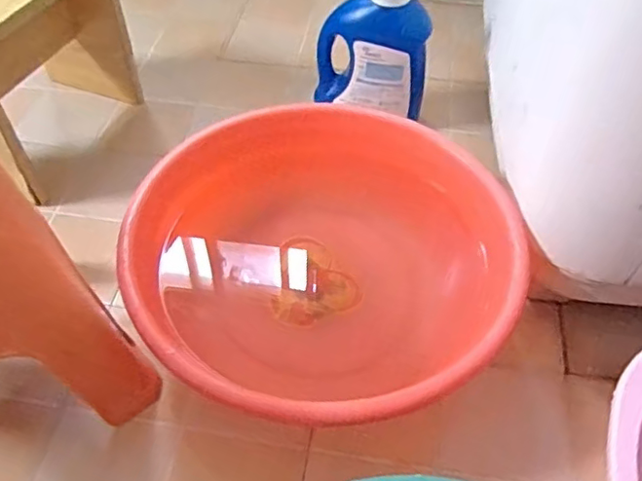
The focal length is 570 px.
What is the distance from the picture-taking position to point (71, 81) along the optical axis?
1136 mm

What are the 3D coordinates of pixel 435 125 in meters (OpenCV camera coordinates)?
(0.202, -0.202, 1.053)

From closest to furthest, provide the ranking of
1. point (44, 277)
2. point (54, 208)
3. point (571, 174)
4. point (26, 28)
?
point (44, 277) < point (571, 174) < point (26, 28) < point (54, 208)

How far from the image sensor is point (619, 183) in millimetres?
588

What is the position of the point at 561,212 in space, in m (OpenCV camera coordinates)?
(0.261, -0.028, 0.646)

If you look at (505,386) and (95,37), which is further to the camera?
(95,37)

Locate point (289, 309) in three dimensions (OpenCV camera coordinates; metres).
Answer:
(-0.042, 0.091, 0.740)

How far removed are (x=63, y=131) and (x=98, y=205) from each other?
0.785 feet

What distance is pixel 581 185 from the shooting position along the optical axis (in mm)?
620

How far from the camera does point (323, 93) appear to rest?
1021 mm

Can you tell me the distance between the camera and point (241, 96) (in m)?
1.14

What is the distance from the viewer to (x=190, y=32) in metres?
1.28

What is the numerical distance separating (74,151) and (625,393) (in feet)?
2.69

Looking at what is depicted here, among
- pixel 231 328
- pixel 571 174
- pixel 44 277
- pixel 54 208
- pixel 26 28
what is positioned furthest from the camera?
pixel 54 208

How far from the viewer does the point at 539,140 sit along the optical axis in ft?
2.17

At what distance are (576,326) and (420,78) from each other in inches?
18.08

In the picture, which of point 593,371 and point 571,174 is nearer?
point 571,174

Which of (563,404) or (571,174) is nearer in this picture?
(571,174)

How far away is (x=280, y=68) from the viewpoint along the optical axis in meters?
1.22

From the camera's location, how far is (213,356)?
0.67 m

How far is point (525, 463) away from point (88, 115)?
0.96 m

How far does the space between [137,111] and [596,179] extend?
76.6 cm

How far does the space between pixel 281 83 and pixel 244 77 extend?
0.253ft
